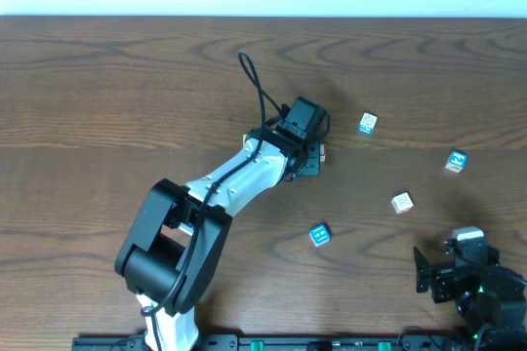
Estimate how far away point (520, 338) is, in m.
0.62
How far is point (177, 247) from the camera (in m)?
0.51
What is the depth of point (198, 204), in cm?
49.1
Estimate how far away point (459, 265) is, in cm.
72.6
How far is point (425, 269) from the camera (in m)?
0.73
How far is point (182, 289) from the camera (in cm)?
47.5
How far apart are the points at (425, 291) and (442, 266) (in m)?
0.07
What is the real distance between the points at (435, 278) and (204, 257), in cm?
40.7
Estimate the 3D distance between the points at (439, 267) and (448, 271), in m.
0.01
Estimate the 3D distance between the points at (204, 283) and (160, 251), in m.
0.06
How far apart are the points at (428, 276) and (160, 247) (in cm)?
44.6
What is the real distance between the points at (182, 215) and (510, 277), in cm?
44.7
